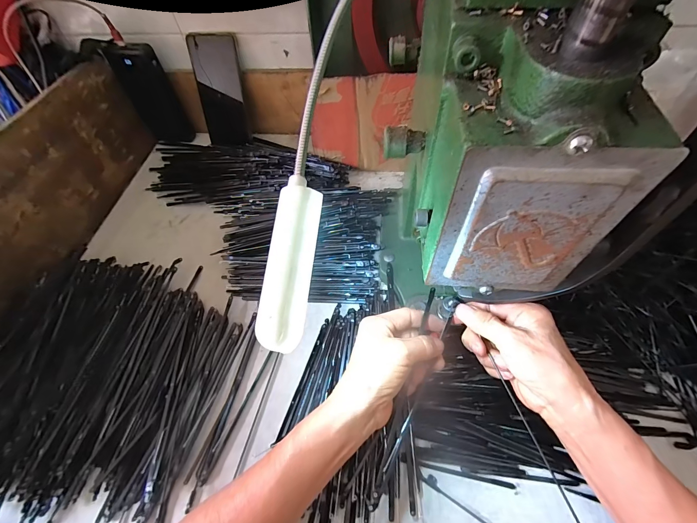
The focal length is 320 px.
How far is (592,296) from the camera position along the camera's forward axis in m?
0.33

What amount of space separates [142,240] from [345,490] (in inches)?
16.25

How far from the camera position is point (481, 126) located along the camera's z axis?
144 mm

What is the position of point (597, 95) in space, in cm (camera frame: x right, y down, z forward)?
(9.8, -6.5, 12.4)

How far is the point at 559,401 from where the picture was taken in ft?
0.78

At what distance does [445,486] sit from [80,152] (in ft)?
2.01

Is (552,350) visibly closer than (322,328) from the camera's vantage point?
Yes

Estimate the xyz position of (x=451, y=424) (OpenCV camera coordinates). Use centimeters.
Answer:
(9.9, 15.7, 30.5)

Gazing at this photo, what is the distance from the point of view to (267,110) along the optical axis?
21.74 inches

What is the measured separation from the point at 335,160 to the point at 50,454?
0.47 metres

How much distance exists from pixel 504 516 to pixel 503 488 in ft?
0.07

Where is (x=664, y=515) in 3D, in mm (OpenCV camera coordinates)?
(209, 168, 210)

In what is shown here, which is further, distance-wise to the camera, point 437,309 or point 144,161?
point 144,161

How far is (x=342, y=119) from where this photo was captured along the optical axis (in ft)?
1.51

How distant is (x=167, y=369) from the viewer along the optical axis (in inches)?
13.49

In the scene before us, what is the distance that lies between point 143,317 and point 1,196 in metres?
0.21

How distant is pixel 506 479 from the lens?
284mm

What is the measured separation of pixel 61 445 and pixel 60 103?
1.370 ft

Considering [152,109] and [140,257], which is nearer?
[140,257]

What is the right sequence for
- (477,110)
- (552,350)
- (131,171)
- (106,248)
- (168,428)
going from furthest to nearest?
(131,171), (106,248), (168,428), (552,350), (477,110)

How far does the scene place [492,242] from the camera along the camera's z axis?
180 mm

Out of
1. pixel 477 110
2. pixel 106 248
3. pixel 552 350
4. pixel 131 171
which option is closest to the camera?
pixel 477 110

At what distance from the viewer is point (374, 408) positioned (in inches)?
9.34
